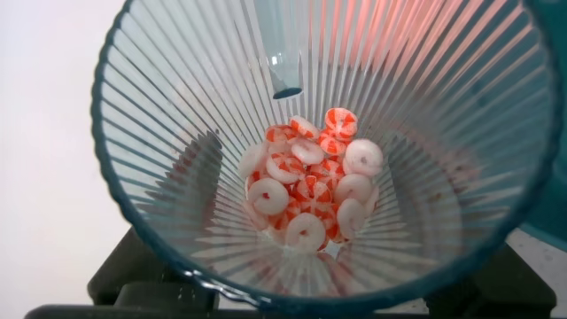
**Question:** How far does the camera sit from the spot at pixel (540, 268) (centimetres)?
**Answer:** ~20.9 cm

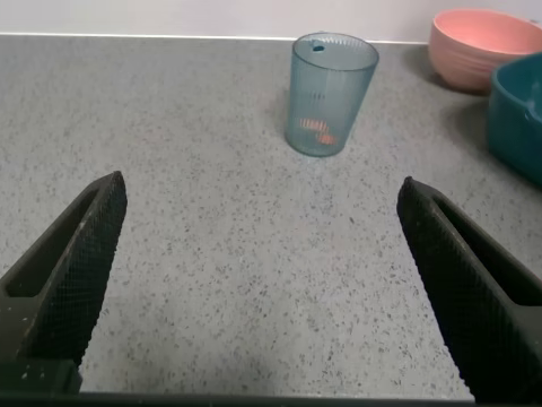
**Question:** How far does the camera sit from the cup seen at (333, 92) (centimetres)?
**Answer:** ~35.6 cm

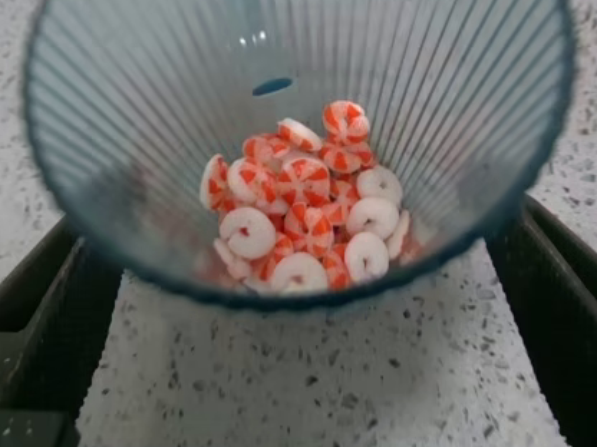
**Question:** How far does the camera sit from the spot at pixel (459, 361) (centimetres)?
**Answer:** ~15.7 cm

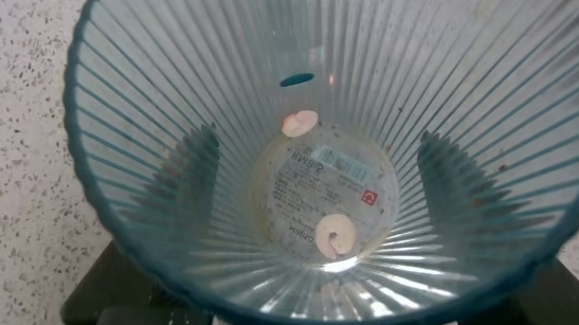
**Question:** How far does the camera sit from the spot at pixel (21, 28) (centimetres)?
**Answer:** ~21.1 cm

